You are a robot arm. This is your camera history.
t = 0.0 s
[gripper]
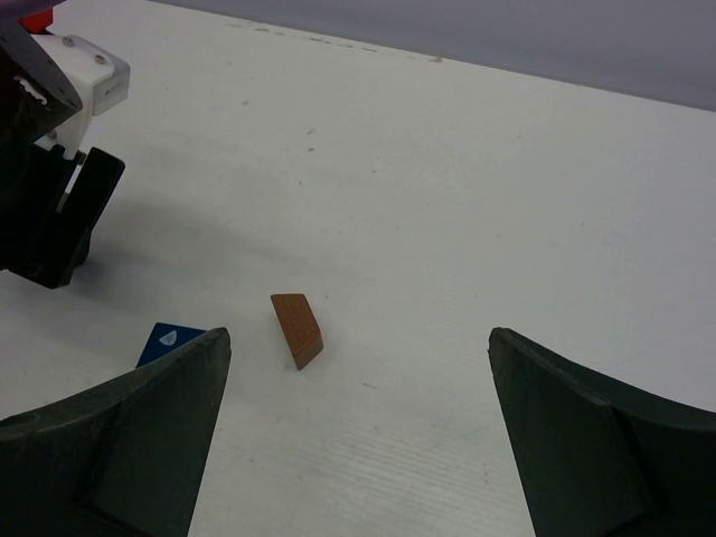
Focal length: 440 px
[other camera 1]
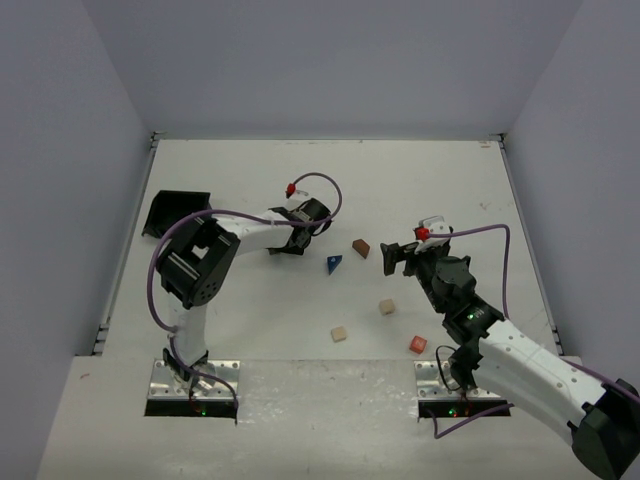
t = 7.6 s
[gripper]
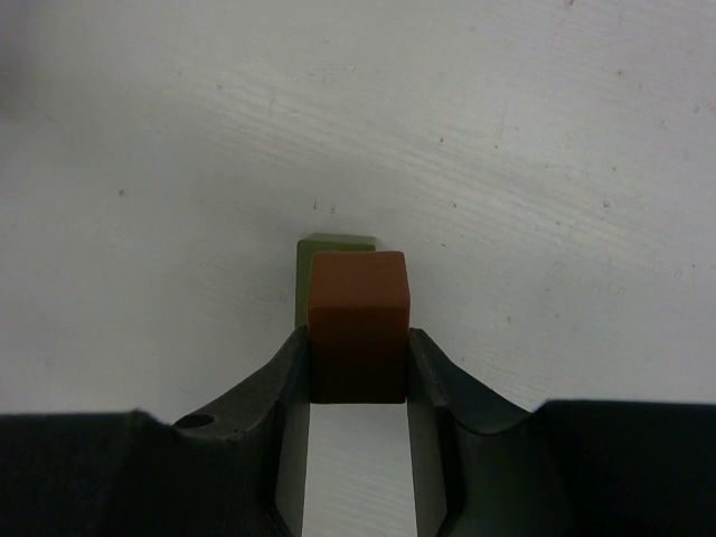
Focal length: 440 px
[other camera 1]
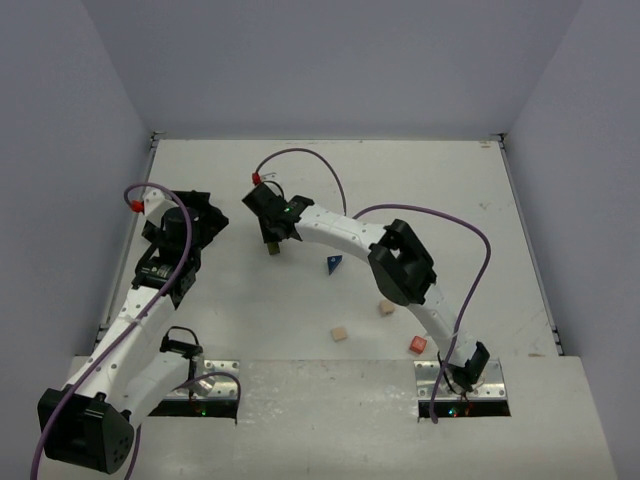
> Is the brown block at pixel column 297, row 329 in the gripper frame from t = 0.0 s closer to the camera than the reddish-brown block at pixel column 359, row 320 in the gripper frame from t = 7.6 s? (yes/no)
No.
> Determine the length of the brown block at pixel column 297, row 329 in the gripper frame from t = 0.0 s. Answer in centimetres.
5.1 cm.
